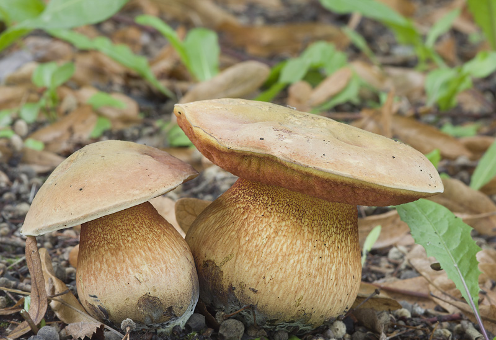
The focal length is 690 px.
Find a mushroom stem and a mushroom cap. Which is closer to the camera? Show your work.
Mushroom stem: at (278, 254), depth: about 24.0 cm
Mushroom cap: at (306, 152), depth: about 21.5 cm
Depths: 21.5 < 24.0
Answer: mushroom cap
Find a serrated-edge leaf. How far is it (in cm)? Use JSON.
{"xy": [446, 243], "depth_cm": 27.3}
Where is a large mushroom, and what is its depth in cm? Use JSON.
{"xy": [291, 208], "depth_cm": 24.5}
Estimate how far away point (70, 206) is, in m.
0.22
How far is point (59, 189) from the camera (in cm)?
22.4
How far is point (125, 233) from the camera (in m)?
0.24
